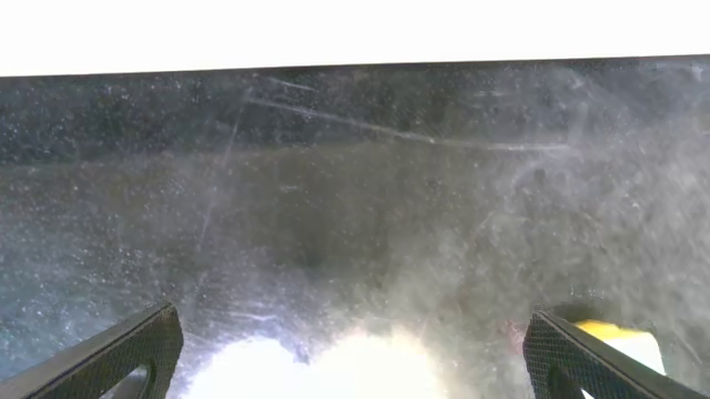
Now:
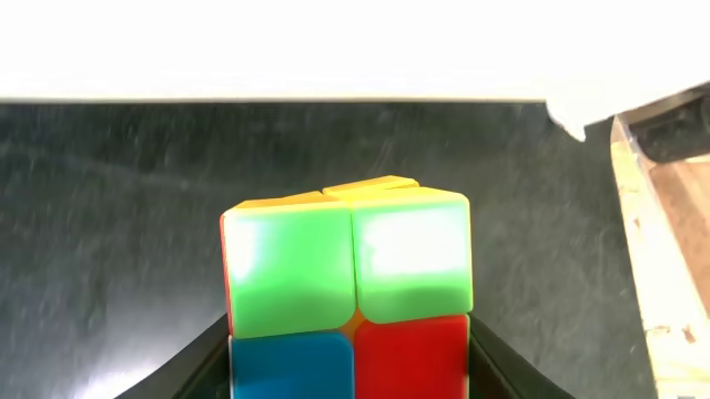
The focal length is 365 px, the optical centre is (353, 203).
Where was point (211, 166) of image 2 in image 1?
[448, 125]
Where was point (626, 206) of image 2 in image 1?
out of view
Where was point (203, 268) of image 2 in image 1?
[451, 205]
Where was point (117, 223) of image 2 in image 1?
[386, 169]
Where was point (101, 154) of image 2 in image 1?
[371, 117]
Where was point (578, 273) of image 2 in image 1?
out of view
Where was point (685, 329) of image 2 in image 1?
out of view
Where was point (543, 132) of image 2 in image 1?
out of view
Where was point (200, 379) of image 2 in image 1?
on the gripper
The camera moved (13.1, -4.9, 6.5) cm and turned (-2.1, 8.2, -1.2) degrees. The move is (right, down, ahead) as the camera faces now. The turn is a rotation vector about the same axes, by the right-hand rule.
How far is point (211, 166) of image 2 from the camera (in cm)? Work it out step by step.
Match in image 1: (448, 125)
Lens distortion: small
Corrected for the turn = (448, 125) rotated by (2.1, -8.2, 1.2) degrees = (396, 115)
Disparity in x = 396 − 211 = 185 px
Pixels from centre = 396 − 353 = 43 px
Depth = (focal length × move right − pixels from centre × move ahead) ÷ disparity = (365 × 13.1 − 43 × 6.5) ÷ 185 = (4781.5 − 279.5) ÷ 185 = 4502 ÷ 185 = 24.3 cm
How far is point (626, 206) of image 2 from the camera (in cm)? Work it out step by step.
Match in image 1: out of view, so can't triangulate
Estimated depth ≈ 32.5 cm
